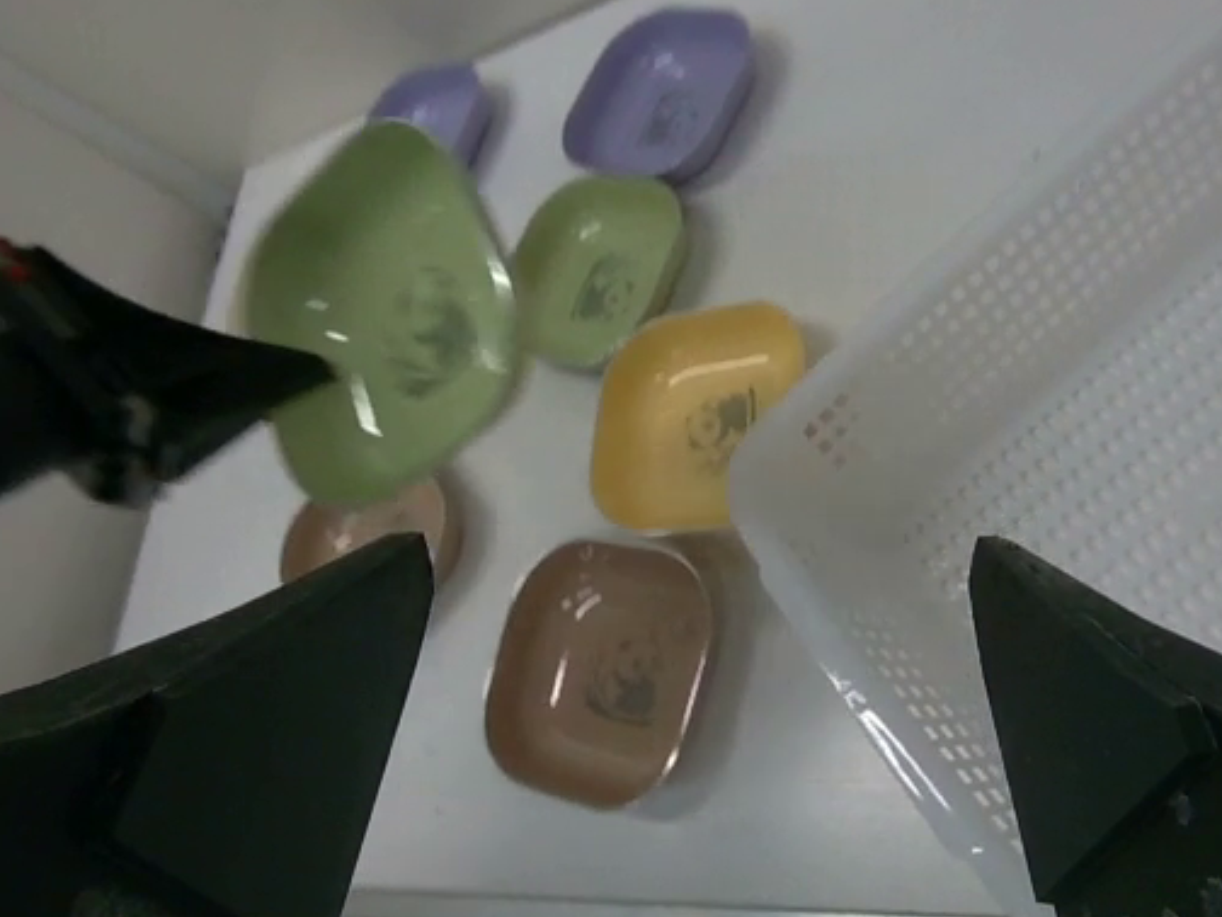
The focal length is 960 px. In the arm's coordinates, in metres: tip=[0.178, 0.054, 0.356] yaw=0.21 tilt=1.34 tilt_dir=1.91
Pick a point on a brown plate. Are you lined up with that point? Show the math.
Brown plate: at (604, 646)
Where the gripper would land if it went straight down: (1108, 769)
Error right in the picture ≈ -0.275 m
Error up in the picture ≈ 0.083 m
Picture right, in the arm's axes = (cos(yaw), sin(yaw)) = (cos(0.21), sin(0.21)) = (0.978, 0.208)
Picture up, in the arm's axes = (-sin(yaw), cos(yaw)) = (-0.208, 0.978)
Move = error right × picture right + error up × picture up = -0.275 × (0.978, 0.208) + 0.083 × (-0.208, 0.978) = (-0.286, 0.024) m
Target = tip + move = (0.178, 0.054) + (-0.286, 0.024) = (-0.108, 0.078) m
Distance to move = √((-0.286)² + 0.024²) = 0.287 m
Lined up (within 0.02 m)? 0.287 ≥ 0.02, so no
